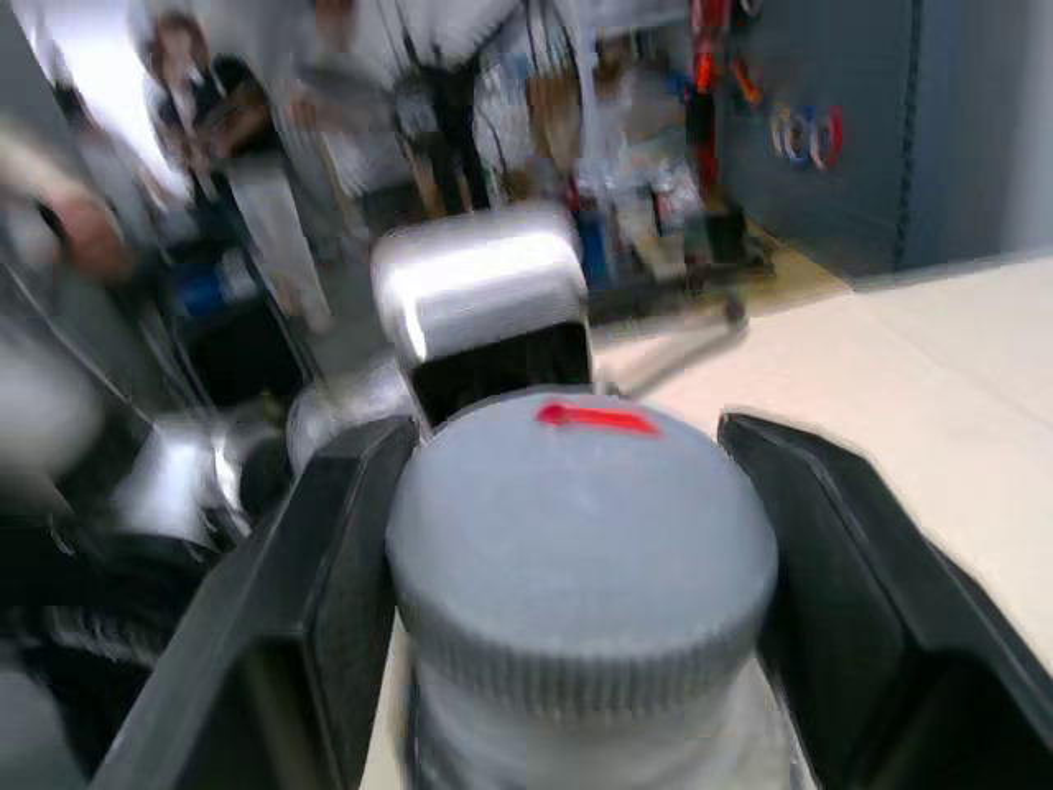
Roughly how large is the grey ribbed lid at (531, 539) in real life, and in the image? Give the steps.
Physical size ≈ 4.4 cm
Endpoints: (399, 492), (758, 621)
Apparent size = √((758 - 399)² + (621 - 492)²) = 381 px
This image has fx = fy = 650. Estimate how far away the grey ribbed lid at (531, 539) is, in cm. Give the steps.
Distance = focal length × physical size / apparent size = 650 × 4.4 / 381 = 7.5 cm
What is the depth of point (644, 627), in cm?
6.5
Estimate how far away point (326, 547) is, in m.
0.06
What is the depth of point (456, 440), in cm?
8.7
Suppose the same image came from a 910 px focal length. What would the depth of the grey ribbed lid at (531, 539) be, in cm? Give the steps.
Distance = focal length × physical size / apparent size = 910 × 4.4 / 381 = 10.5 cm
